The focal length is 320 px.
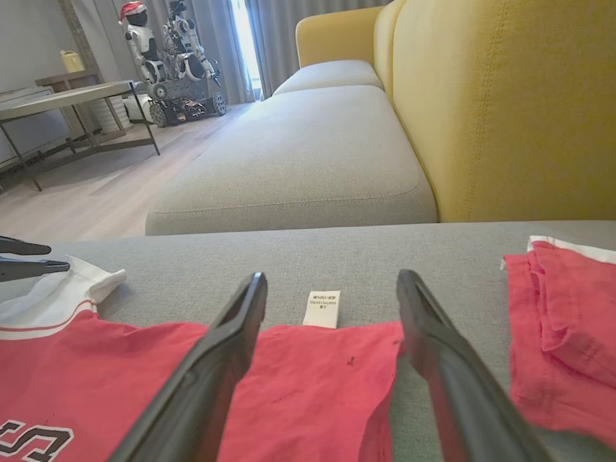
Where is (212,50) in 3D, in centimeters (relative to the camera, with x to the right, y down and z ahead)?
(-96.6, -182.4, 345.6)

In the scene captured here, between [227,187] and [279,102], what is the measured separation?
779 mm

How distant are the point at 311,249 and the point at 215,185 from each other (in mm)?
353

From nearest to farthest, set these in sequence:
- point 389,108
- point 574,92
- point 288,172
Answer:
point 574,92
point 288,172
point 389,108

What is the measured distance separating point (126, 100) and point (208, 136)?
1.315 meters

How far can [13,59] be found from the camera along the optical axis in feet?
8.095

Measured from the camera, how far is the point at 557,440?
15.4 centimetres

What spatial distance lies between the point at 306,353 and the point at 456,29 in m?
0.509

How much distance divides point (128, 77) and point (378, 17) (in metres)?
2.662

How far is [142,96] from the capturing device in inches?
127.99

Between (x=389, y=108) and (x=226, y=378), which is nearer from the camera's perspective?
(x=226, y=378)

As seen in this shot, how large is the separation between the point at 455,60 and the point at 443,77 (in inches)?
2.50

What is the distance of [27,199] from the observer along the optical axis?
189.2 centimetres

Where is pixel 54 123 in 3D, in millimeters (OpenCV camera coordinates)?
(-1791, -761, 2394)

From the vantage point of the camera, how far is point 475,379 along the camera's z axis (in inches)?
2.51

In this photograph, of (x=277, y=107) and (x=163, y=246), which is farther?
(x=277, y=107)

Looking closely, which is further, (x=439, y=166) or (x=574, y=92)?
(x=439, y=166)

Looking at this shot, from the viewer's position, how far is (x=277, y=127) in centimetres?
90.1

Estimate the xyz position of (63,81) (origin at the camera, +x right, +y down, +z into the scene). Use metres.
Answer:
(-1.795, -1.103, 2.506)

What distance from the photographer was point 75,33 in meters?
2.933

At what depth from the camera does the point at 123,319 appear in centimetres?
29.3

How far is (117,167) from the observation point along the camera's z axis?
216.1 centimetres

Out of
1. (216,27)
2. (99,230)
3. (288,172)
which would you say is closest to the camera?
(288,172)
